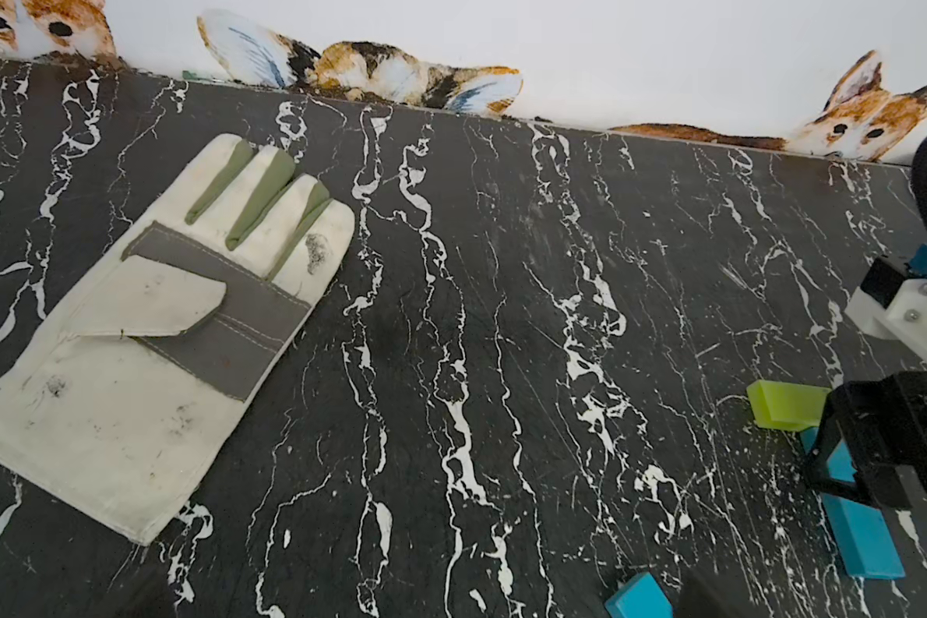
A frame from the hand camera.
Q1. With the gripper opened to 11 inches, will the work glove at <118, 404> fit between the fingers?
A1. Yes

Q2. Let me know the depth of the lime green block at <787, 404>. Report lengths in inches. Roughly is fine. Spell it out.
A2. Fifteen inches

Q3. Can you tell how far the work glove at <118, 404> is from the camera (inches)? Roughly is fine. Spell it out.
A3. Twelve inches

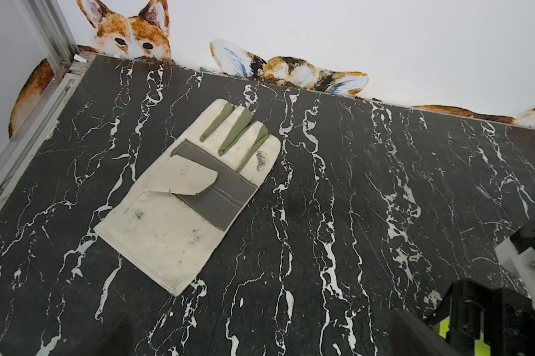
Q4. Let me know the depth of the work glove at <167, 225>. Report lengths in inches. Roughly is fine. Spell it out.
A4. Thirteen inches

